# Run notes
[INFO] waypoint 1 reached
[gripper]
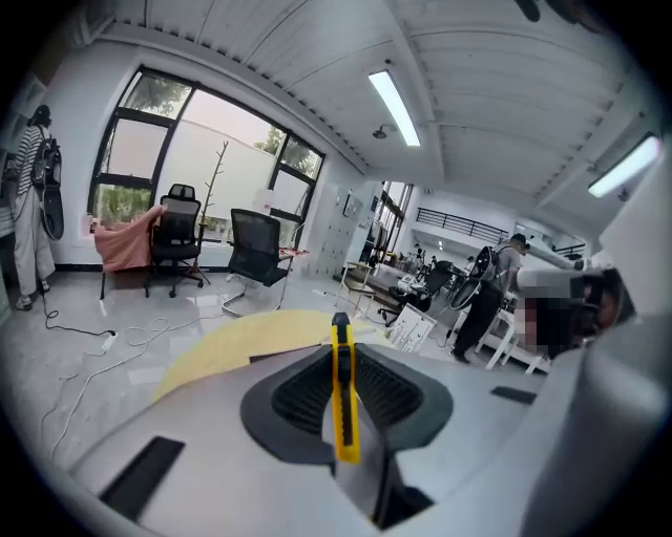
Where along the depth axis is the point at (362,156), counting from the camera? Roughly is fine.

3.2m

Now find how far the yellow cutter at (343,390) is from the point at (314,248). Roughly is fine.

3.1m

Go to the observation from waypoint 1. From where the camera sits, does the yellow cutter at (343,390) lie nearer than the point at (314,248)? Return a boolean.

True

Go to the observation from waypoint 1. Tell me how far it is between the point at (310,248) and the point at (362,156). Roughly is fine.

2.5m

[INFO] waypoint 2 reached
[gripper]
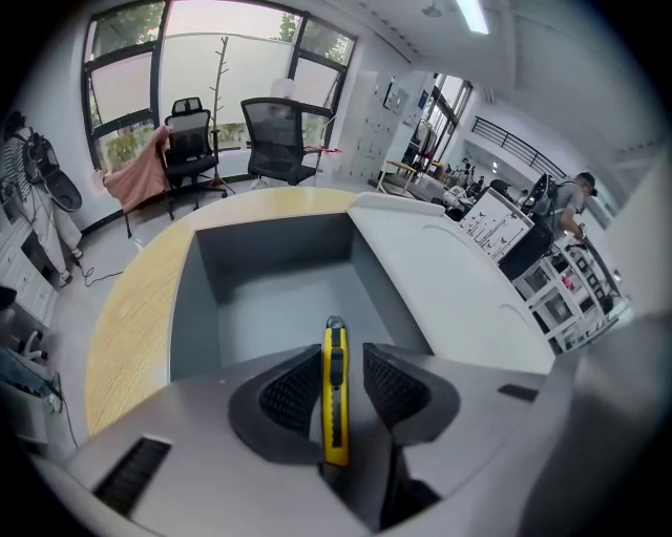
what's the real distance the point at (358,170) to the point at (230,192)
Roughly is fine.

2.1m

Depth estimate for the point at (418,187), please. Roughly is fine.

3.1m

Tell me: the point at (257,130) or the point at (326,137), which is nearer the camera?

The point at (257,130)

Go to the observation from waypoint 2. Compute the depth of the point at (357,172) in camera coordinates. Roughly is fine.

2.6m

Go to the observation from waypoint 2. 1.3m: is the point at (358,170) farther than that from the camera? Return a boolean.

True

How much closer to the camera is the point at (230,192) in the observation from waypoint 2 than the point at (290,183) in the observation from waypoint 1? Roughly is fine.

1.2m

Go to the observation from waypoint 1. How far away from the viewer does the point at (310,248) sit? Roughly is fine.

3.1m

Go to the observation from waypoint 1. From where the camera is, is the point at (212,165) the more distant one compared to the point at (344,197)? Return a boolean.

False

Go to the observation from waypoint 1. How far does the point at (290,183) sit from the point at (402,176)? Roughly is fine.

2.5m

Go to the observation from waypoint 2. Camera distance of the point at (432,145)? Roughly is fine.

3.3m

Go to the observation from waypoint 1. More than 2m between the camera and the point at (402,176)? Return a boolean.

True

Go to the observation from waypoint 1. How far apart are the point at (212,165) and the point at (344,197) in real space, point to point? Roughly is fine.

2.3m

